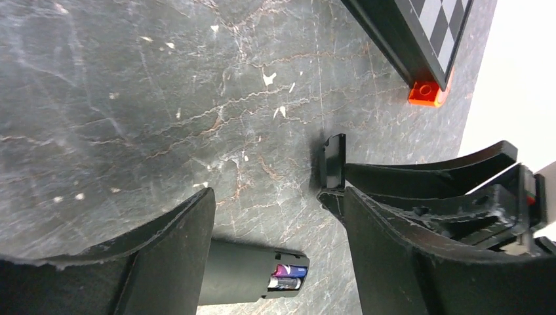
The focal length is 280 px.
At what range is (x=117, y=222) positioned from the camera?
5.21 inches

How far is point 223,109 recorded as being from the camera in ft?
0.52

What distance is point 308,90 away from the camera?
209 mm

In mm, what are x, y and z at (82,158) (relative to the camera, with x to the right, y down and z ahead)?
(-83, 0, 116)

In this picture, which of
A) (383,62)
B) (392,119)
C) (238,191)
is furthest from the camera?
(392,119)

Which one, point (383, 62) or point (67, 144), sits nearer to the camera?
point (67, 144)

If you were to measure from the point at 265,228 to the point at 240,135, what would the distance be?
77 mm

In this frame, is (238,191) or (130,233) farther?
(238,191)

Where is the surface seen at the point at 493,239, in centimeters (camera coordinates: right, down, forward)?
(10.7, 4.2, 14.3)

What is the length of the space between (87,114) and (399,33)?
9.06 inches

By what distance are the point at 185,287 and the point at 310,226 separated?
0.540 ft

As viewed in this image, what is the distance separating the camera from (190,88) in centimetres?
14.3

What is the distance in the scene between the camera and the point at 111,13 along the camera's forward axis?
0.11m

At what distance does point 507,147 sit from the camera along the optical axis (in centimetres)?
17.9

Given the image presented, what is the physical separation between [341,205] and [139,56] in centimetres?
16.6

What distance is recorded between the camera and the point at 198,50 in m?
0.14

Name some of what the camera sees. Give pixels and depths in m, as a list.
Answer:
- remote (239, 272): 0.182 m
- orange brick (425, 94): 0.335 m

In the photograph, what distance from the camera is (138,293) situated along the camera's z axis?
6.9 cm
